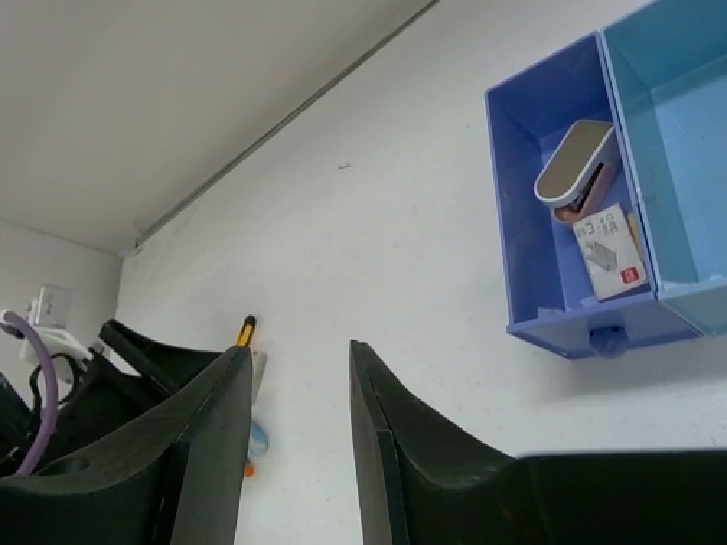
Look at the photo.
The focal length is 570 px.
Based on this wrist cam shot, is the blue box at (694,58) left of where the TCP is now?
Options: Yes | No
No

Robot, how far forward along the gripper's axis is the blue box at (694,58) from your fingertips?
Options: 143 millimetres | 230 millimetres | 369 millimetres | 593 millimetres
230 millimetres

